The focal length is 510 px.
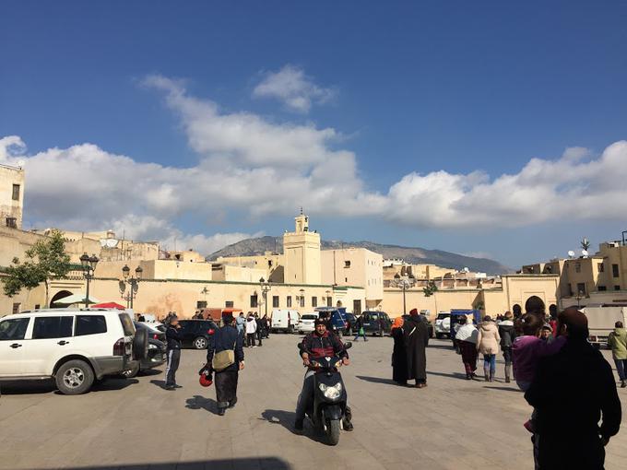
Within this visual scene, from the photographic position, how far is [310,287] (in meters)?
56.1

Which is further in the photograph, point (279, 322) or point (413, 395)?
point (279, 322)

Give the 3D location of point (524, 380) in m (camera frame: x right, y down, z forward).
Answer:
(2.36, 1.63, 5.69)

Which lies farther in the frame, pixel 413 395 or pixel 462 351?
pixel 462 351

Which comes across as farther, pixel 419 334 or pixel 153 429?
pixel 419 334

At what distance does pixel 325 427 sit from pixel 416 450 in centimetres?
133

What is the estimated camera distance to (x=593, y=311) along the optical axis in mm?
27281

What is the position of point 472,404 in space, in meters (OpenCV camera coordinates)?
(3.27, 3.48, 10.46)

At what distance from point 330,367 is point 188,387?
654 centimetres

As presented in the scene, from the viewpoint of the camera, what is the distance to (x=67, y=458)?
6.54 meters

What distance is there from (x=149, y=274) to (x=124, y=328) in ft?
116

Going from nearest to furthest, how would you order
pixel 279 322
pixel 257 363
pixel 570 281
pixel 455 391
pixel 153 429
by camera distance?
pixel 153 429 < pixel 455 391 < pixel 257 363 < pixel 279 322 < pixel 570 281

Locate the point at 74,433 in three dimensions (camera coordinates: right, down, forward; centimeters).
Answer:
(-372, 309, 789)

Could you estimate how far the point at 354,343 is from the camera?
30.7 metres

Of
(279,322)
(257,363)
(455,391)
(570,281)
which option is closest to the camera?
(455,391)

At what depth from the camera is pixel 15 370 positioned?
1118 centimetres

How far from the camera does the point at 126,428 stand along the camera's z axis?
8242 millimetres

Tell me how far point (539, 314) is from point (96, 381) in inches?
425

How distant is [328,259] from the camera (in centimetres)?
7631

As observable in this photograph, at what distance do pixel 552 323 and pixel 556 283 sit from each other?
54762 mm

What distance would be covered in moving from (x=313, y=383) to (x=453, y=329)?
2181cm

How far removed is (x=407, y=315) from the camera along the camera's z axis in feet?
44.9

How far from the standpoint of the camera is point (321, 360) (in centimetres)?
778
